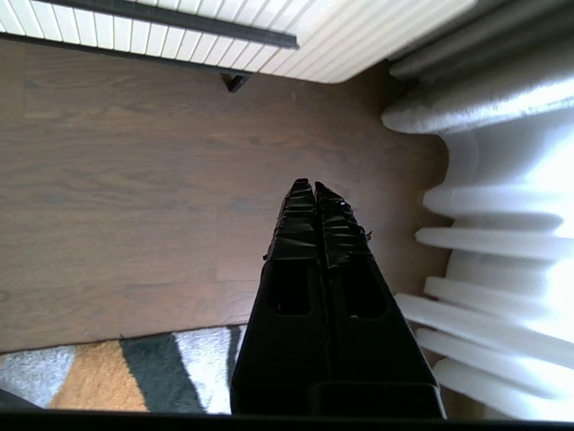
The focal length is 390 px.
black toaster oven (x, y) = Black toaster oven not found.
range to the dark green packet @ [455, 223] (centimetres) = No dark green packet in view.
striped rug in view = YES.
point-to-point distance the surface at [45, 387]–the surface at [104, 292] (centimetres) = 16.5
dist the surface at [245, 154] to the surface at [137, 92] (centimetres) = 22.2
